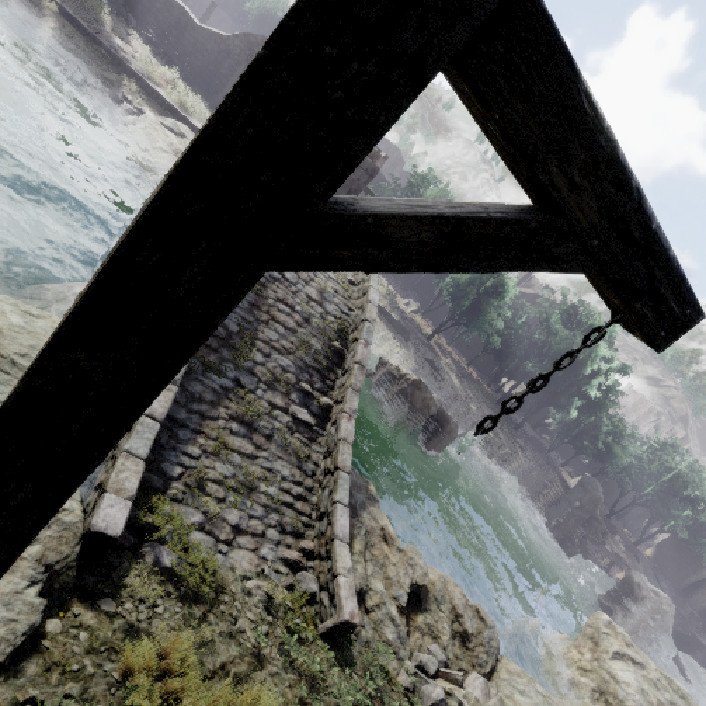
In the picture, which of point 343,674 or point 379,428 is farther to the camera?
point 379,428

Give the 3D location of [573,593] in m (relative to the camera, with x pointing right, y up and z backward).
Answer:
(13.96, -15.21, -27.76)

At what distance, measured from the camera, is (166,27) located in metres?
30.6

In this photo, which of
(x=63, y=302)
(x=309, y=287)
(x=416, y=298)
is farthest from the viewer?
(x=416, y=298)

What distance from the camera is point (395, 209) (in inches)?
45.6

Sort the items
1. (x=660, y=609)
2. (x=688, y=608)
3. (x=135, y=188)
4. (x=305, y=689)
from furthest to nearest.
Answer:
(x=688, y=608) > (x=660, y=609) > (x=135, y=188) > (x=305, y=689)

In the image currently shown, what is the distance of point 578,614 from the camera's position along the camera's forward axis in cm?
2569

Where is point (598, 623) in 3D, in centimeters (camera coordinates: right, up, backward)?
(858, -947, -1527)

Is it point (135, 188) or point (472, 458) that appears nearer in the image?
point (135, 188)

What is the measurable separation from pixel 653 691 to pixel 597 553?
3266cm

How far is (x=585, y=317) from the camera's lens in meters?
40.9

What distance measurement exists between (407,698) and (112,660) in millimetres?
5303

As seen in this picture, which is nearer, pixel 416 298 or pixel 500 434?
pixel 500 434

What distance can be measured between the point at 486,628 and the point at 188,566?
7570 millimetres

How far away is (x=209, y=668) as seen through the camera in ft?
16.2

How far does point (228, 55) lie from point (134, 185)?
21.0 m

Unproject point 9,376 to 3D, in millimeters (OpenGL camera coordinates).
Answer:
(-4493, -323, -5942)

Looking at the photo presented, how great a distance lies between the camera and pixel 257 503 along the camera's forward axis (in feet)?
25.4

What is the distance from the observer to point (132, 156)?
18.0 m

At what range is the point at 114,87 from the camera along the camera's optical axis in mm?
20506

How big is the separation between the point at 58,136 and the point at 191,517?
16.1 m

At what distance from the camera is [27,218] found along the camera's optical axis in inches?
459

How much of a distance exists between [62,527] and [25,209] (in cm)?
1052
